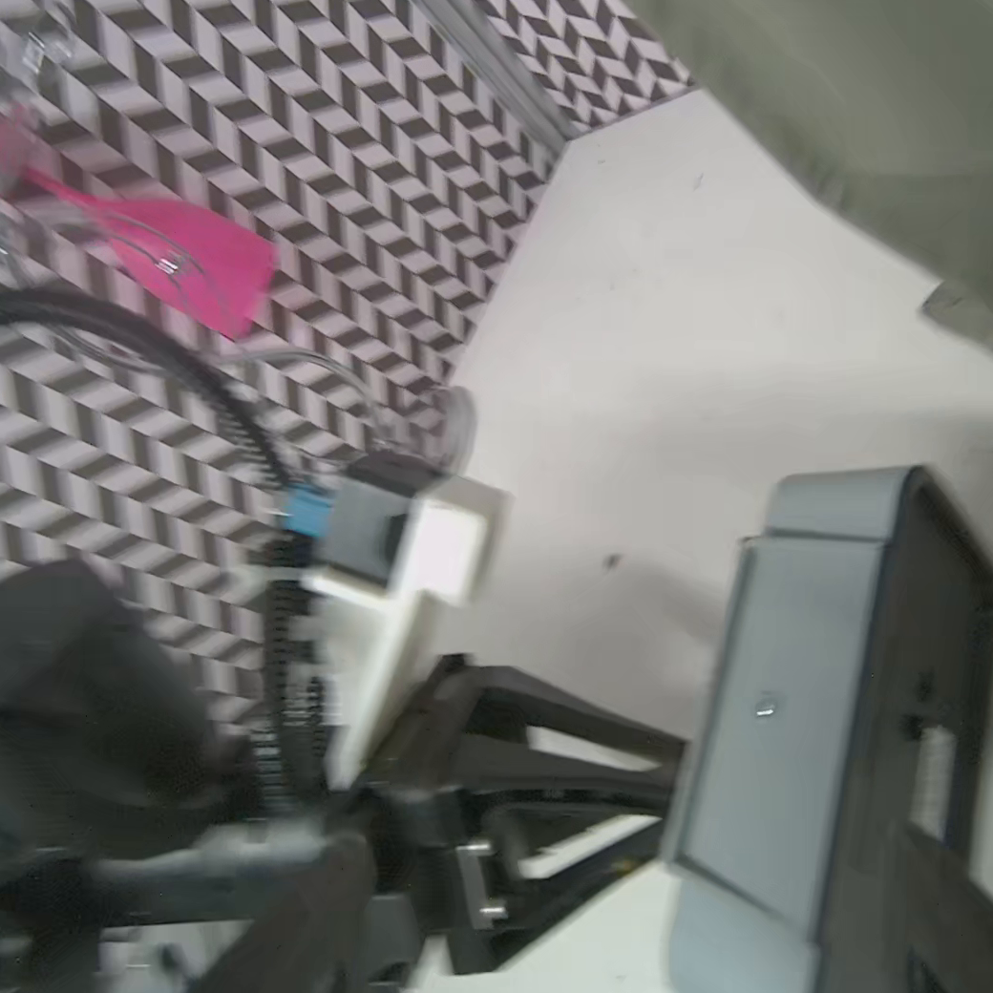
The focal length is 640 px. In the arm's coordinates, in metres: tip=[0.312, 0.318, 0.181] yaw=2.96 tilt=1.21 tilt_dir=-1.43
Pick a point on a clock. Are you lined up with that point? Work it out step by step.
Clock: at (793, 745)
Where the gripper would land if it went straight down: (792, 902)
Error right in the image ≈ 0.007 m
Error up in the image ≈ 0.032 m
Image right, in the arm's axes = (cos(yaw), sin(yaw)) = (cos(2.96), sin(2.96)) = (-0.984, 0.181)
Image up, in the arm's axes = (-sin(yaw), cos(yaw)) = (-0.181, -0.984)
Move = error right × image right + error up × image up = 0.007 × (-0.984, 0.181) + 0.032 × (-0.181, -0.984) = (-0.013, -0.030) m
Target = tip + move = (0.312, 0.318) + (-0.013, -0.030) = (0.299, 0.288) m
Distance to move = √((-0.013)² + (-0.030)²) = 0.033 m
Lined up (within 0.02 m)? 0.033 ≥ 0.02, so no
